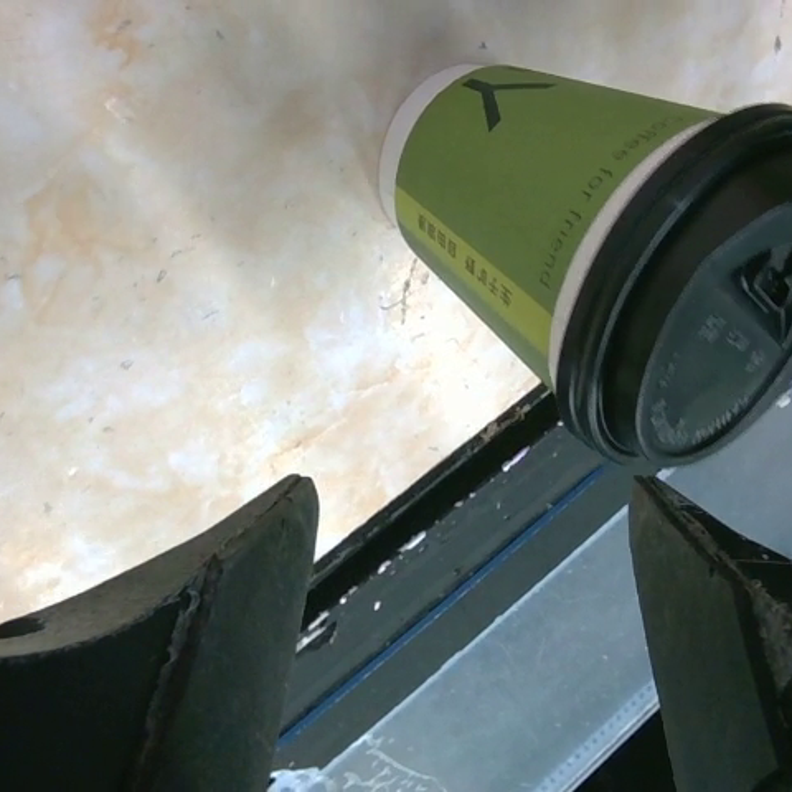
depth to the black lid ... 144 mm
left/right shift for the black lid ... 52 mm right
